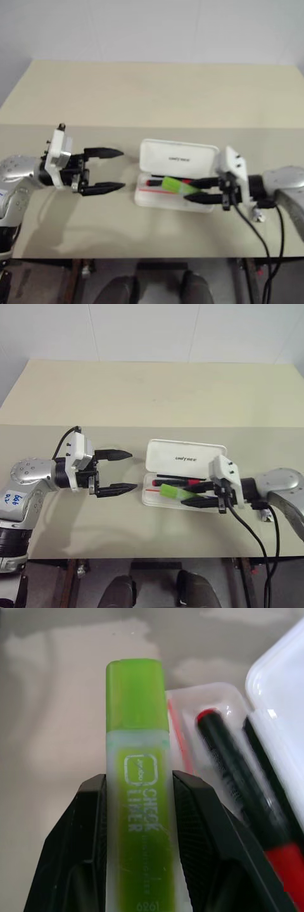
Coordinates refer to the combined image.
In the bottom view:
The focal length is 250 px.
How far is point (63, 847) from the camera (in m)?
0.06
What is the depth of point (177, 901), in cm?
7.6
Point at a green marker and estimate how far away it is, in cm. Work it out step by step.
Position in the image: (136, 791)
Edges: (108, 785), (171, 785)
Apparent size = 171 - 108 = 63 px
Physical size ≈ 2.2 cm
Depth = focal length × physical size / apparent size = 250 × 2.2 / 63 = 8.7 cm
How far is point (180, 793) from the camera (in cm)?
8.1
